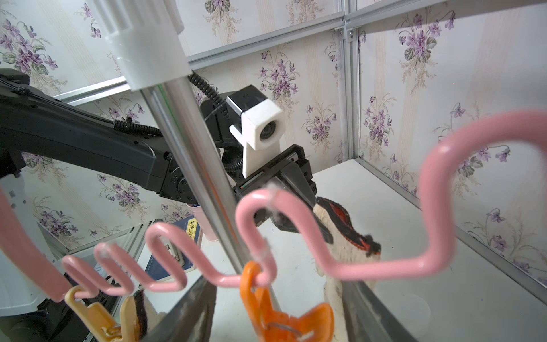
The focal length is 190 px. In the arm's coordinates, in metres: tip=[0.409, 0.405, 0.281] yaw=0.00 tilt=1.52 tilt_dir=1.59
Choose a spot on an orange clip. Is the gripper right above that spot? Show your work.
Orange clip: at (266, 322)
Spot straight below the gripper: below the picture
Error right in the picture ≈ -0.006 m
Error up in the picture ≈ -0.015 m (measured parallel to the ground, though from here the point appears above the landing spot)
Picture right, in the arm's axes = (cos(yaw), sin(yaw)) = (cos(0.00), sin(0.00)) = (1.000, 0.000)
Picture up, in the arm's axes = (-sin(yaw), cos(yaw)) = (0.000, 1.000)
Move = error right * picture right + error up * picture up = -0.006 * (1.000, 0.000) + (-0.015) * (0.000, 1.000) = (-0.006, -0.015) m
Target = tip + move = (0.409, 0.405) + (-0.006, -0.015) = (0.403, 0.390) m
Length of the move = sqrt((-0.006)^2 + (-0.015)^2) = 0.016 m
Lined up (within 0.02 m)? 0.016 < 0.02, so yes
